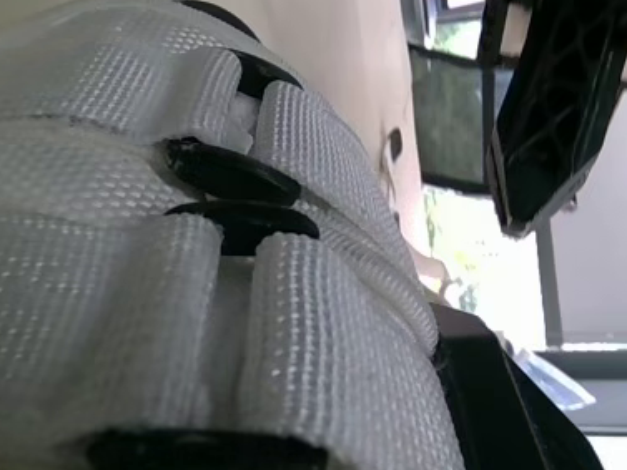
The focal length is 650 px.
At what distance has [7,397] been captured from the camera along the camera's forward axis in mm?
62

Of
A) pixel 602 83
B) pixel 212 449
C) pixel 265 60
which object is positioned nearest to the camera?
pixel 212 449

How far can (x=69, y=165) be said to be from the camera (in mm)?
67

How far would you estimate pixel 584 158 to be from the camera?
0.194 m

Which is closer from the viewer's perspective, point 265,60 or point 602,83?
point 265,60

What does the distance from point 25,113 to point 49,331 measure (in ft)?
0.082

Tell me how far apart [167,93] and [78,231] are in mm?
24

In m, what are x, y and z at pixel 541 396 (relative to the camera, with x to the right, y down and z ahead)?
(0.025, 0.018, 0.071)

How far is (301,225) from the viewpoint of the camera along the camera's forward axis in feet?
0.217

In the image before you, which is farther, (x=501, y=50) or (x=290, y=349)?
(x=501, y=50)

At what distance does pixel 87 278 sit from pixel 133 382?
0.011 metres

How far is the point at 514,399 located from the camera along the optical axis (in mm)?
66

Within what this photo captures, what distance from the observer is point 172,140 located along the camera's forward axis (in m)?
0.073

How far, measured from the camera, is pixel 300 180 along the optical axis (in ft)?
0.250

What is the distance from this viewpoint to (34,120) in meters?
0.071

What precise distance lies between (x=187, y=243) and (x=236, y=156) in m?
0.012

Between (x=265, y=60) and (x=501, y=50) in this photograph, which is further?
(x=501, y=50)

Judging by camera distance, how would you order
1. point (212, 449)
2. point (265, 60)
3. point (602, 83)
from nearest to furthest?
point (212, 449) < point (265, 60) < point (602, 83)

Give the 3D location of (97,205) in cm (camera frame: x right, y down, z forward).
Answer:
(-2.2, -0.3, 6.5)

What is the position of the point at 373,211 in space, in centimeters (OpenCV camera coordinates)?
(0.7, -0.3, 8.1)

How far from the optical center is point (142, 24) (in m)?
0.093

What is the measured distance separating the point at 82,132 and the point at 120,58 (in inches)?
0.67

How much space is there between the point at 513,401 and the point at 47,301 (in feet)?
0.158
